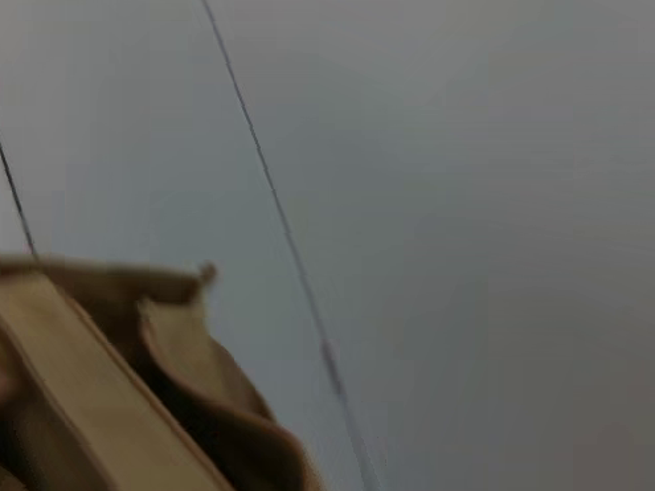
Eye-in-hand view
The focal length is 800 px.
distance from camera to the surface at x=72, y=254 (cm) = 85.4
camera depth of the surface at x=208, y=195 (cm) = 72.0
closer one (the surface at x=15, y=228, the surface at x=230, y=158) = surface at x=230, y=158
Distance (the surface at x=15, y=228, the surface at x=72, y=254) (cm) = 9.9
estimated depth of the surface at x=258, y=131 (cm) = 67.7
